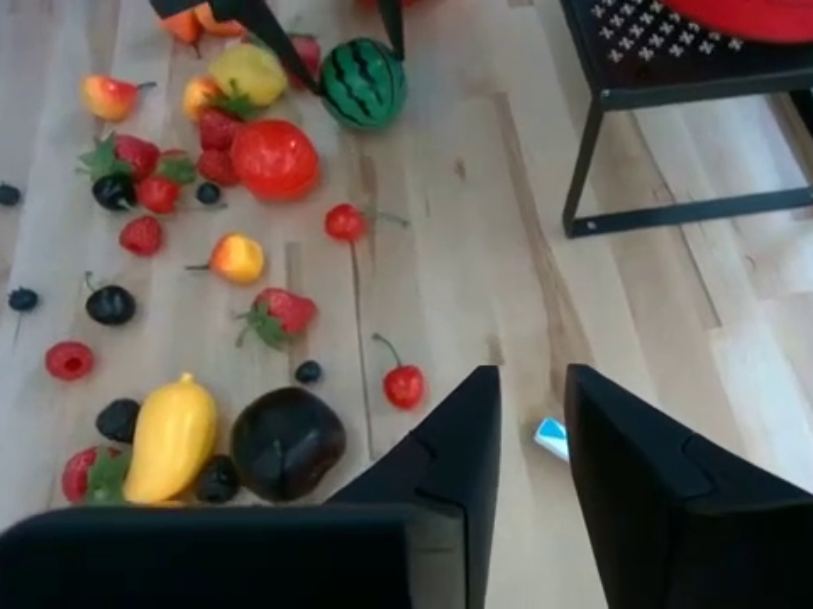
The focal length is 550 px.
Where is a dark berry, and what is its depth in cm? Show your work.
Location: (114, 422)
Edge pixels: (112, 438), (122, 397)
Apparent span = √((122 - 112)² + (438 - 397)²) = 42 px
Actual span ≈ 2.3 cm
Depth = focal length × actual span / apparent span = 550 × 2.3 / 42 = 30.1 cm
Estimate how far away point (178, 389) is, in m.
0.30
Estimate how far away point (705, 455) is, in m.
0.07
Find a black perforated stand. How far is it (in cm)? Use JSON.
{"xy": [659, 61], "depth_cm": 26.6}
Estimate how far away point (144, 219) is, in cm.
35.8
